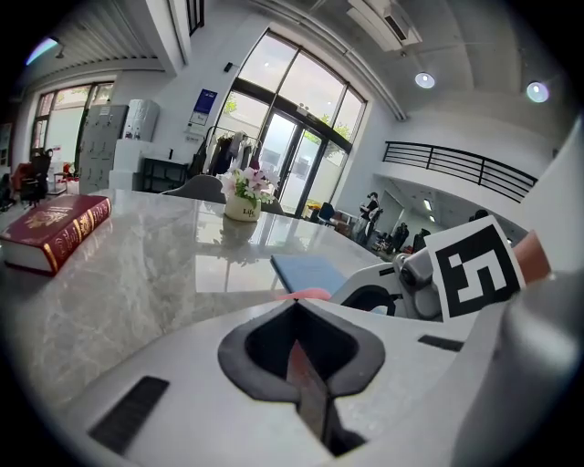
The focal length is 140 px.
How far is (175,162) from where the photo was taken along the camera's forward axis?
1761 mm

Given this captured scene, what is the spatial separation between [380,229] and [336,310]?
6173mm

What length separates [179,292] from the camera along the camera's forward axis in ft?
0.453

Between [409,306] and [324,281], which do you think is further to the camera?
[324,281]

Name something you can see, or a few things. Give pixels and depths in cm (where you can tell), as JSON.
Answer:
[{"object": "flower pot", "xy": [243, 208], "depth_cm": 42.9}, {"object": "notebook", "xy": [311, 272], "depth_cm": 28.2}, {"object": "cloth", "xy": [301, 293]}]

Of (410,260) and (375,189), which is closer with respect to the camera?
(410,260)

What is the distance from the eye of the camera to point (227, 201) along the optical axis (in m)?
0.438

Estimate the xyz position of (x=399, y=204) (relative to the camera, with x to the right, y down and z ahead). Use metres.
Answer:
(4.607, -1.202, 5.079)

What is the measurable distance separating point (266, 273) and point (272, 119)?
3473 millimetres

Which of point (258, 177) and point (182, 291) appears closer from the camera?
point (182, 291)

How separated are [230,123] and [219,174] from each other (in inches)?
46.35

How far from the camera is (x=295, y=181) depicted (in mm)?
3402

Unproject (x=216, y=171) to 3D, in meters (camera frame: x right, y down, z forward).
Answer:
(-1.364, -1.081, 2.162)

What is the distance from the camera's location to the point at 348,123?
3264 mm

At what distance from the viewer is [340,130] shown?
10.767 ft

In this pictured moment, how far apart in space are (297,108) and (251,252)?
3.708 meters

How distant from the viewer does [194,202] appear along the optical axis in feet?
1.480

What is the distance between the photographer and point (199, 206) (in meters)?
0.430
